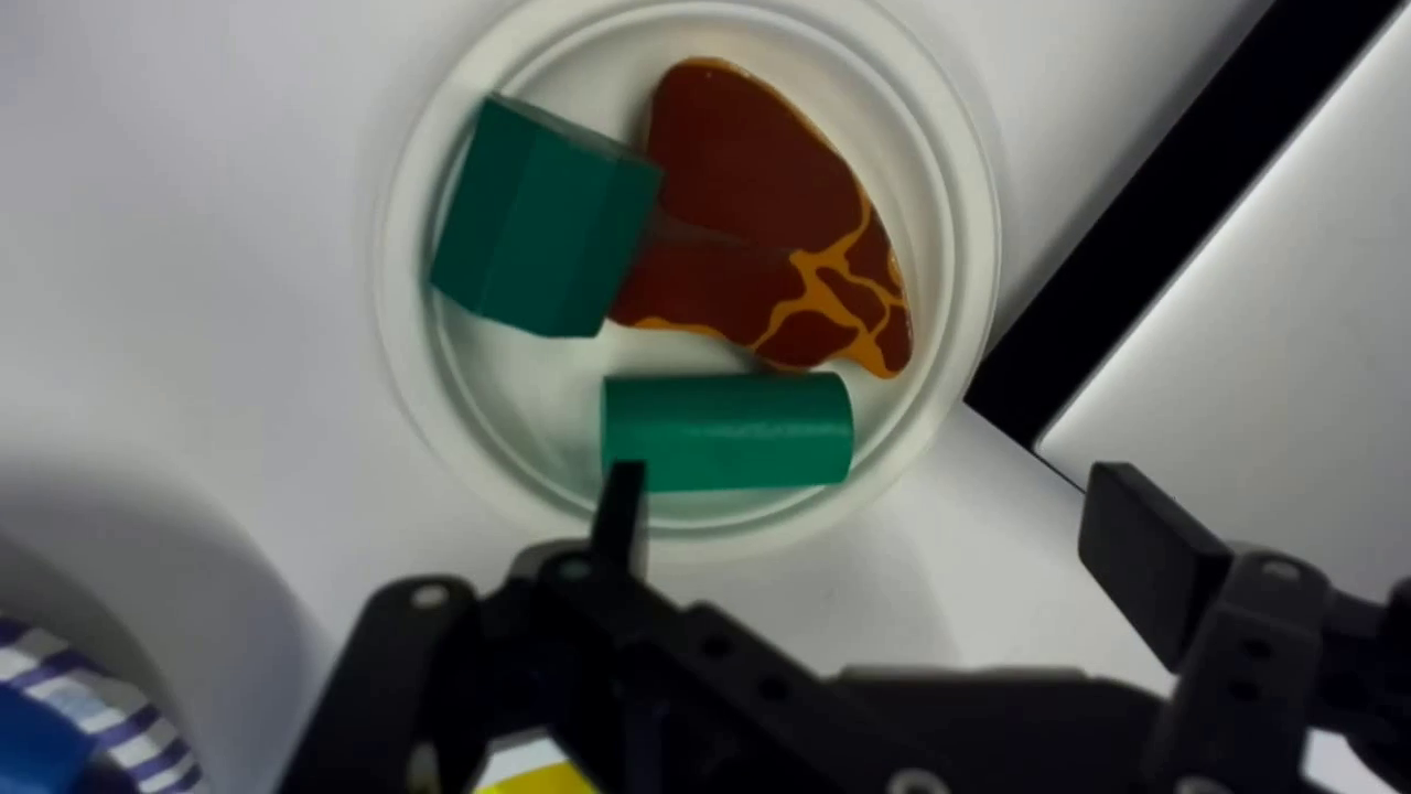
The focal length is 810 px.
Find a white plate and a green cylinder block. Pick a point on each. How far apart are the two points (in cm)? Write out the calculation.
White plate: at (409, 299), depth ≈ 18.9 cm
Green cylinder block: at (728, 433), depth ≈ 20.3 cm
Gap across the image ≈ 8.1 cm
Depth gap = 20.3 − 18.9 = 1.4 cm
Total distance = √(gap across the image² + depth gap²) = √(8.1² + 1.4²) = 8.2 cm
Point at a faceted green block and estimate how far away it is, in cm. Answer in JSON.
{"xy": [546, 221], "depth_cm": 16.7}
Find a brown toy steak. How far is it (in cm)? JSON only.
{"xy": [749, 186], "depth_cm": 19.6}
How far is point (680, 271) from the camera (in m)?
0.20
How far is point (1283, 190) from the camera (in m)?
0.19
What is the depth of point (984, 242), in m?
0.22
